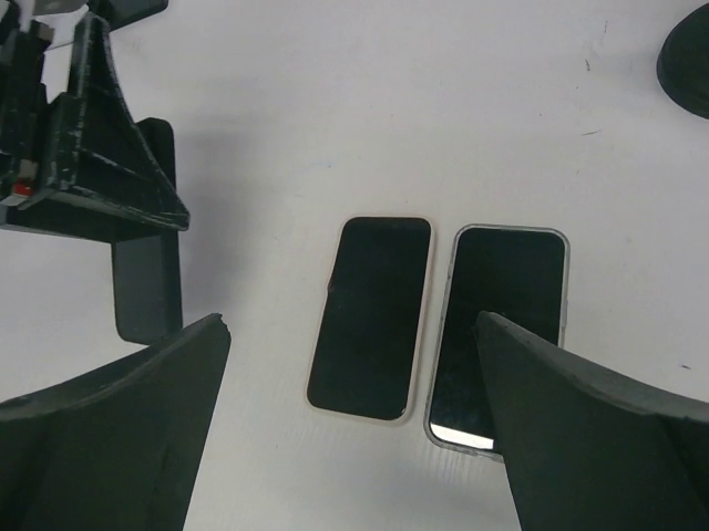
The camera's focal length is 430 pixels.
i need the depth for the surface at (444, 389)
10.5 inches
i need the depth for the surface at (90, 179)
8.7 inches
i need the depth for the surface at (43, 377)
14.9 inches
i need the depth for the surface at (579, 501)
3.2 inches
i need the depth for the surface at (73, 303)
15.9 inches
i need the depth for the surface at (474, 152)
13.4 inches
